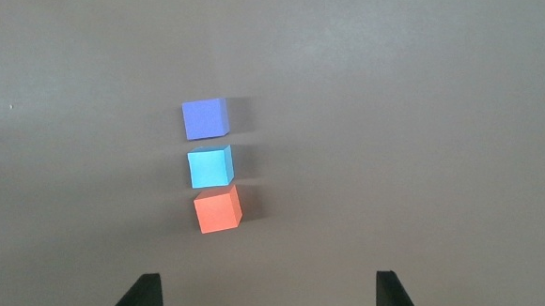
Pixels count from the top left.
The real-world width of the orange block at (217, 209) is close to 7.4 cm.
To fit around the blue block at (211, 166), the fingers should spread 7.1 cm.
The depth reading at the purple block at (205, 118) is 58.5 cm.
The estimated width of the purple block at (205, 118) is 6.9 cm.
